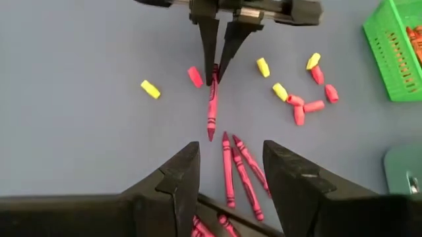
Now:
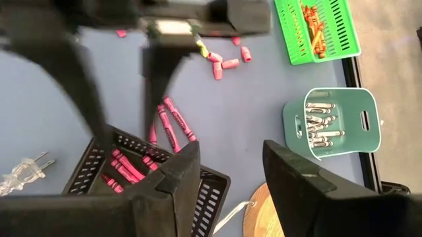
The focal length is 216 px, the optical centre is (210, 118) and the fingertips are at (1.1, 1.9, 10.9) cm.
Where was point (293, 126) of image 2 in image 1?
[401, 180]
